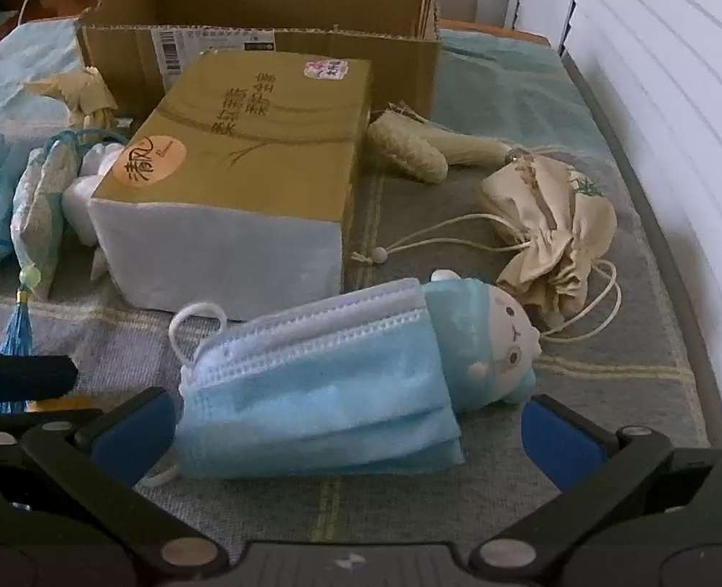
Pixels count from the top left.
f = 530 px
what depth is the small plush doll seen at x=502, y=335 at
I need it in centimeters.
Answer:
Around 17.3 centimeters.
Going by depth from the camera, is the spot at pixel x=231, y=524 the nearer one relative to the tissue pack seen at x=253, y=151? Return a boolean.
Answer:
True
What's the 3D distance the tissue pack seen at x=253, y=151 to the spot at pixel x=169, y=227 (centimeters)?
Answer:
Estimated: 4.3 centimeters.
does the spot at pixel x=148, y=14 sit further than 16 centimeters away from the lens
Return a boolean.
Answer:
True
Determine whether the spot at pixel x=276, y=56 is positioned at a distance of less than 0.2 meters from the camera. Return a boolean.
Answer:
False
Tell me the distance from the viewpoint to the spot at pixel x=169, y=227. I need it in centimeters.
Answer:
Approximately 18.6 centimeters.
